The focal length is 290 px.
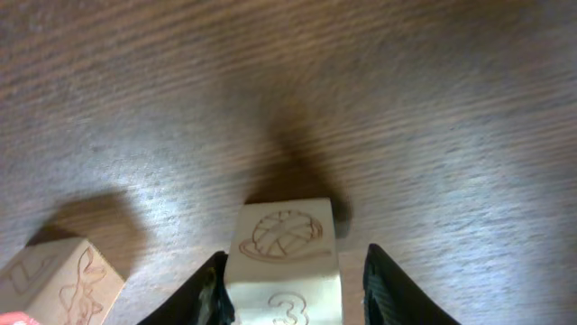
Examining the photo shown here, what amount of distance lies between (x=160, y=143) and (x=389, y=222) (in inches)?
3.13

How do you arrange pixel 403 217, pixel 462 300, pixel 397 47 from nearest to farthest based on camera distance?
pixel 397 47 → pixel 403 217 → pixel 462 300

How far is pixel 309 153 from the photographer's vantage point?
0.290 feet

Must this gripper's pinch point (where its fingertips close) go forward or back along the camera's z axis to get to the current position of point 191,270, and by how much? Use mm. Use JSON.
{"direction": "forward", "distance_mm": 24}

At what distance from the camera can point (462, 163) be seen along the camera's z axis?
0.289 ft

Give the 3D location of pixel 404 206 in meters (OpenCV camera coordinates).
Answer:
(0.038, 0.014, 0.098)

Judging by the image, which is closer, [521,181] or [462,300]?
[521,181]

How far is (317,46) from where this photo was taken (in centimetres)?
7.2

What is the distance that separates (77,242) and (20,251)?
0.027 metres

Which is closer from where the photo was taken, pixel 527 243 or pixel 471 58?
pixel 471 58

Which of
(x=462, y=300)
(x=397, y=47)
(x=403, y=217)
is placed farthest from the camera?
(x=462, y=300)

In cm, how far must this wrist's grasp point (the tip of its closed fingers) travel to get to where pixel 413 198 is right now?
4.7

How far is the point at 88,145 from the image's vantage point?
0.295 ft

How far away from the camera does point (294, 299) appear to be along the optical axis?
76mm

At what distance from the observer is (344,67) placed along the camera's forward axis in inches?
2.93

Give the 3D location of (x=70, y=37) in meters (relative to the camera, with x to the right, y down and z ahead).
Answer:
(-0.055, -0.032, 0.073)

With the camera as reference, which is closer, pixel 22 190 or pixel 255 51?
pixel 255 51

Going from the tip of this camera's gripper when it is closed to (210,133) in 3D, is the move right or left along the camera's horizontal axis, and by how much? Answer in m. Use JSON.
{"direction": "left", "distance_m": 0.022}

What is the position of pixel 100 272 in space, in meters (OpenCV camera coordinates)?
(-0.075, 0.043, 0.115)

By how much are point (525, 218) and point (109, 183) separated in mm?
141

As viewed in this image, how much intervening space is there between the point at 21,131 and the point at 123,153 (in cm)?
3.1

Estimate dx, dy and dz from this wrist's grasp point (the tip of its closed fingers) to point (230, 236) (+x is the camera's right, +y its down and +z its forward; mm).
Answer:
(-21, -7, 13)

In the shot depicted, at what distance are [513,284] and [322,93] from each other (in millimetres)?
113

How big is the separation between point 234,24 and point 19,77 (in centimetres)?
6.2

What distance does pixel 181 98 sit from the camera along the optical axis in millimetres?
81

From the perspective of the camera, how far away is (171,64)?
76 millimetres

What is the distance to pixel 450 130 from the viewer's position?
3.25 inches
